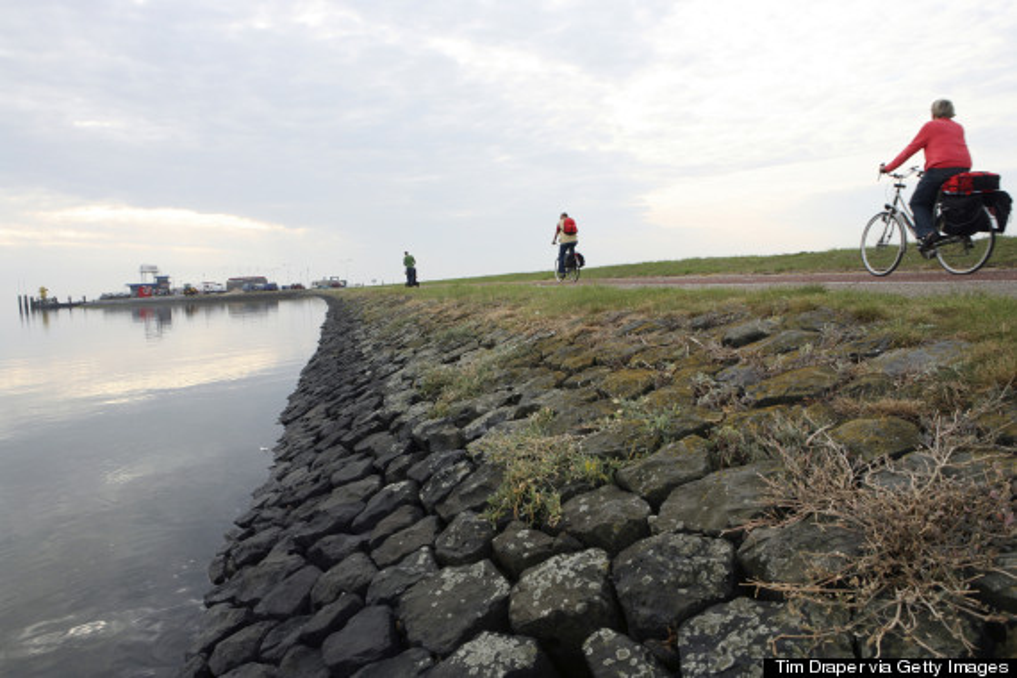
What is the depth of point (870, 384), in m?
3.965
